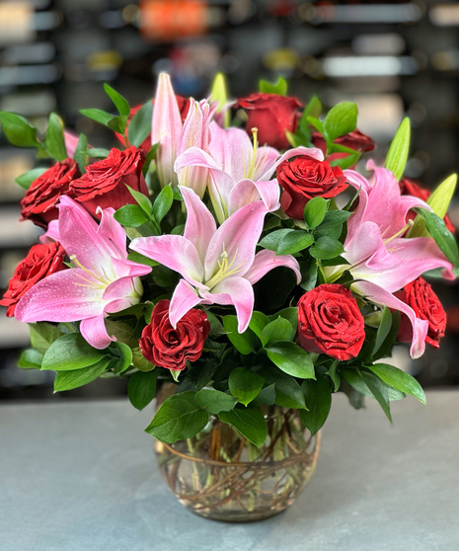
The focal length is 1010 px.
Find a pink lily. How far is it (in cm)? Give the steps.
Position in the image: (388, 248)
Endpoints: (368, 165), (416, 356)
Size in the image = sqrt((416 - 368)^2 + (356 - 165)^2) = 197 px
Actual size ≈ 17.9 cm
Depth = focal length * actual size / size in the image = 1010 * 17.9 / 197 = 91.8 cm
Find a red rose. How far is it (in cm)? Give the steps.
Position in the image: (331, 322)
Endpoints: (314, 288), (349, 358)
Size in the image = sqrt((349 - 314)^2 + (358 - 288)^2) = 78 px
Actual size ≈ 6.6 cm
Depth = focal length * actual size / size in the image = 1010 * 6.6 / 78 = 85.5 cm
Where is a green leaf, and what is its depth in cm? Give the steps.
Position in the image: (70, 354)
Endpoints: (43, 357), (103, 351)
Size in the image = sqrt((103 - 43)^2 + (357 - 351)^2) = 60 px
Actual size ≈ 5.3 cm
Depth = focal length * actual size / size in the image = 1010 * 5.3 / 60 = 89.2 cm
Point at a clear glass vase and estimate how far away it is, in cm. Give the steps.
Position in the image: (240, 467)
Endpoints: (167, 481), (317, 455)
Size in the image = sqrt((317 - 167)^2 + (481 - 455)^2) = 152 px
Actual size ≈ 15.3 cm
Depth = focal length * actual size / size in the image = 1010 * 15.3 / 152 = 101.7 cm
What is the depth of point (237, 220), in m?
0.88
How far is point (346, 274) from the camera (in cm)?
91.8
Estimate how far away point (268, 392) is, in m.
0.90
